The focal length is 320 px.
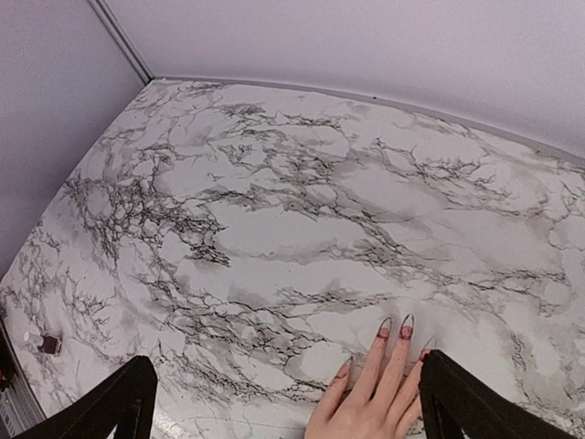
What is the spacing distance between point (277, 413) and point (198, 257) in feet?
0.725

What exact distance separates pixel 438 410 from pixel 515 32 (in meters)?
0.405

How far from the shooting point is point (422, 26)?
335 mm

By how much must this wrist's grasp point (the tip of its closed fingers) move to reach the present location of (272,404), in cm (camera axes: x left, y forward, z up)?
(1.3, 19.1, -14.0)

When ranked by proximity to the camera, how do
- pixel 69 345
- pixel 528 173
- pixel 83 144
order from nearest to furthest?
1. pixel 528 173
2. pixel 69 345
3. pixel 83 144

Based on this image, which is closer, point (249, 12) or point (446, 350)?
point (446, 350)

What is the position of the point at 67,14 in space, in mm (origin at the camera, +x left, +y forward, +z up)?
(536, 535, 500)

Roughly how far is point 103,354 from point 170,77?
25.84 inches

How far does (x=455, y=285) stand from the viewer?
29.3cm

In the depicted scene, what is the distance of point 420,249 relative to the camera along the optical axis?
0.326m

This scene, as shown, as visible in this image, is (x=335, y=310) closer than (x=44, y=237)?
Yes

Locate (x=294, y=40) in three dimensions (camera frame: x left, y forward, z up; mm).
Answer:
(-17, 474, 296)

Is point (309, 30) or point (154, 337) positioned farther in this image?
point (309, 30)

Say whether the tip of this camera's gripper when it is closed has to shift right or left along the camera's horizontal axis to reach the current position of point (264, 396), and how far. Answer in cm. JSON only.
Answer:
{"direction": "left", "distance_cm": 2.2}

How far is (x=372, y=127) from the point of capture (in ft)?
1.430

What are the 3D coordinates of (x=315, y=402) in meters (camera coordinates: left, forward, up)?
(-0.031, 0.275, -0.184)

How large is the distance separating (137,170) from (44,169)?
13.23 inches

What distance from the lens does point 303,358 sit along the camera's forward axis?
302 mm

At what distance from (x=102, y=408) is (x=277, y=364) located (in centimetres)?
27.0

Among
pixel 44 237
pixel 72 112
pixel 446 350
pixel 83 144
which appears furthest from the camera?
pixel 83 144

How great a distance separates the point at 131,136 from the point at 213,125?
22.4 cm

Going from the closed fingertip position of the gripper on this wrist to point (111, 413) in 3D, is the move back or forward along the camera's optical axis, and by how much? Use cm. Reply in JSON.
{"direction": "back", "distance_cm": 2.9}

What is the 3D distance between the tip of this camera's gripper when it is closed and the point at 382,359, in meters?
0.209

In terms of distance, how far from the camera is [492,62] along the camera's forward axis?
0.316 metres

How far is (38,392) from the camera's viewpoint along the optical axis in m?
0.360

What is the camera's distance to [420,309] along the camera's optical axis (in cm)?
29.3

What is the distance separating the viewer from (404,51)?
38.6 centimetres
